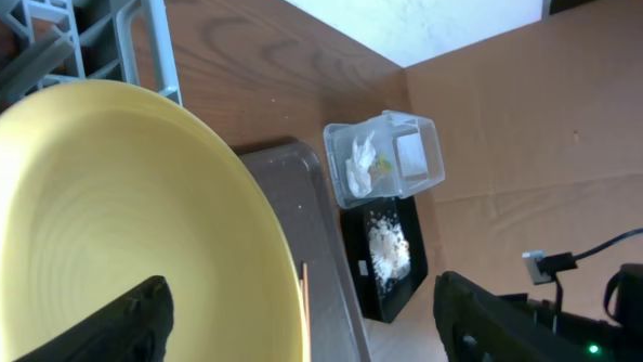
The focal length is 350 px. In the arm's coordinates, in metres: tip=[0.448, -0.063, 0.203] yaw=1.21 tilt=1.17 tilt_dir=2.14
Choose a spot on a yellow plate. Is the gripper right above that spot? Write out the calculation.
Yellow plate: at (69, 209)
Where the gripper would land: (75, 295)
Offset right in the picture ≈ -0.014 m
Offset up in the picture ≈ 0.036 m
Picture right, in the arm's axes = (cos(yaw), sin(yaw)) = (cos(1.21), sin(1.21)) = (0.353, 0.936)
Picture up, in the arm's axes = (-sin(yaw), cos(yaw)) = (-0.936, 0.353)
Move = offset right × picture right + offset up × picture up = -0.014 × (0.353, 0.936) + 0.036 × (-0.936, 0.353) = (-0.039, 0.000) m
New position = tip + move = (0.448, -0.063) + (-0.039, 0.000) = (0.409, -0.063) m
Distance to move = √((-0.039)² + 0.000²) = 0.039 m
Lined up (within 0.02 m)? 0.039 ≥ 0.02, so no
